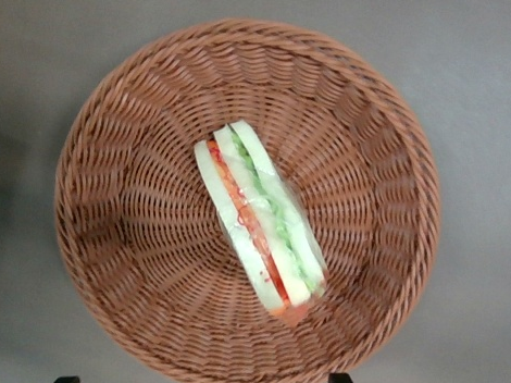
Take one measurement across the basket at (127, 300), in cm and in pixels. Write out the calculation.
Actual size ~ 28.8 cm
Edges: (55, 207), (439, 207)
Size in the image = 439 - 55 = 384 px
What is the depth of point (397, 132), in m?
0.296
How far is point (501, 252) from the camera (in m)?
0.374
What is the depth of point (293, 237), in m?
0.270
